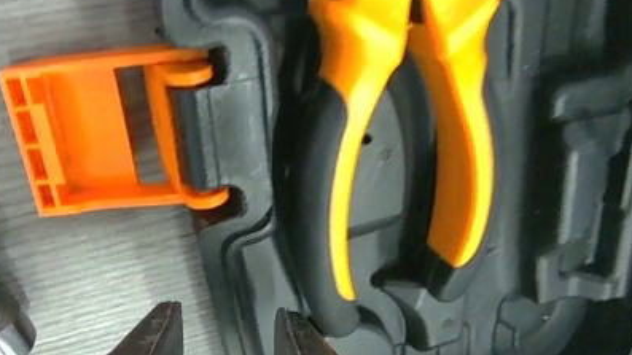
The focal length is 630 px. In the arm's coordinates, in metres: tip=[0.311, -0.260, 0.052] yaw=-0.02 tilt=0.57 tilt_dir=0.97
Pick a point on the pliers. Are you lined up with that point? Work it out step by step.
Pliers: pixel (427, 0)
Where the gripper would land: (219, 308)
Offset right in the image ≈ 0.043 m
Offset up in the image ≈ 0.071 m
Image right, in the arm's axes = (cos(yaw), sin(yaw)) = (cos(-0.02), sin(-0.02)) = (1.000, -0.020)
Image up, in the arm's axes = (-sin(yaw), cos(yaw)) = (0.020, 1.000)
Move = offset right × image right + offset up × image up = 0.043 × (1.000, -0.020) + 0.071 × (0.020, 1.000) = (0.044, 0.070) m
New position = tip + move = (0.311, -0.260) + (0.044, 0.070) = (0.355, -0.190) m
Distance to move = √(0.044² + 0.070²) = 0.083 m
Lined up (within 0.02 m)? 0.083 ≥ 0.02, so no
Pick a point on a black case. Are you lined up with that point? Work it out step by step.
Black case: pixel (613, 244)
Where the gripper would land: (219, 308)
Offset right in the image ≈ 0.135 m
Offset up in the image ≈ -0.002 m
Image right, in the arm's axes = (cos(yaw), sin(yaw)) = (cos(-0.02), sin(-0.02)) = (1.000, -0.020)
Image up, in the arm's axes = (-sin(yaw), cos(yaw)) = (0.020, 1.000)
Move = offset right × image right + offset up × image up = 0.135 × (1.000, -0.020) + (-0.002) × (0.020, 1.000) = (0.135, -0.005) m
New position = tip + move = (0.311, -0.260) + (0.135, -0.005) = (0.446, -0.265) m
Distance to move = √(0.135² + (-0.005)²) = 0.135 m
Lined up (within 0.02 m)? 0.135 ≥ 0.02, so no
